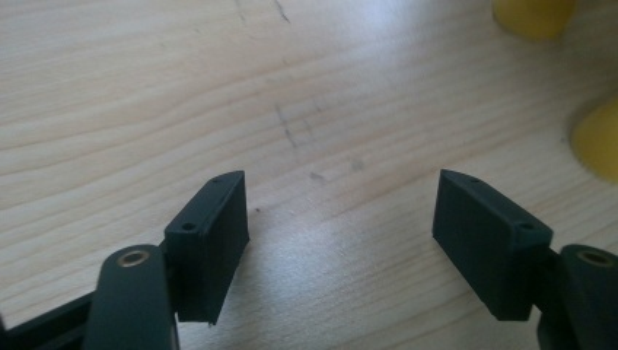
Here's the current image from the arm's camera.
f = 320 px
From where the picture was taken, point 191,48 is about 16.4 cm away.
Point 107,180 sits 12.7 cm from the camera.
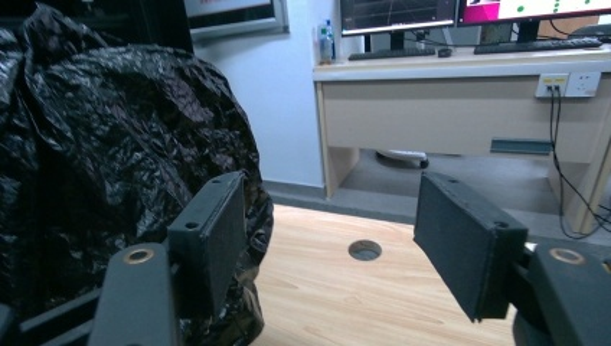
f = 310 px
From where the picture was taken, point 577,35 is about 139.8 cm away.
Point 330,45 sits 152.8 cm from the camera.
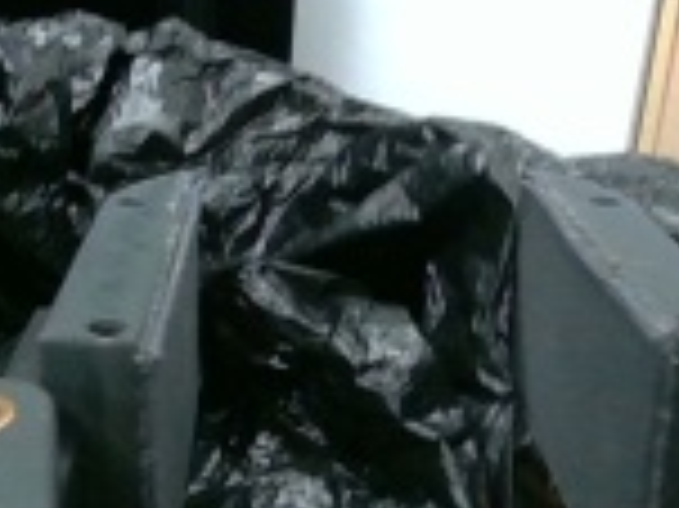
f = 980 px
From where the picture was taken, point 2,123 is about 20.4 cm away.
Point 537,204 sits 10.0 cm from the camera.
